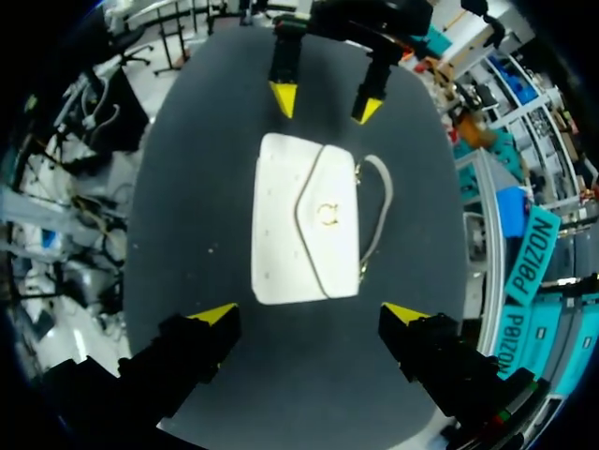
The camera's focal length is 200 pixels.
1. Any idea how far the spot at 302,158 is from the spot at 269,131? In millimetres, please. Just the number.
101
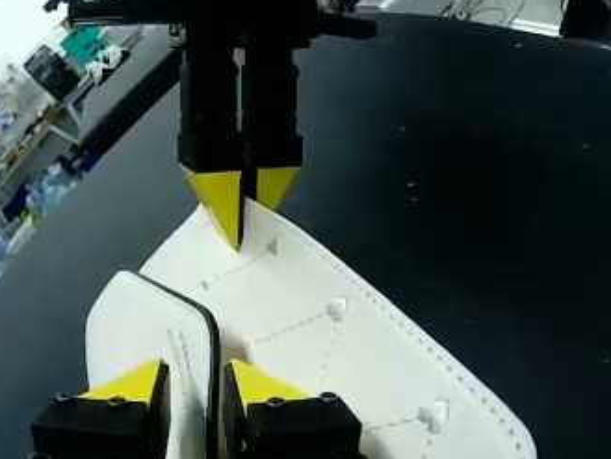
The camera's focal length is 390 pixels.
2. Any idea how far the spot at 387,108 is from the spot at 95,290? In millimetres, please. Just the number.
296
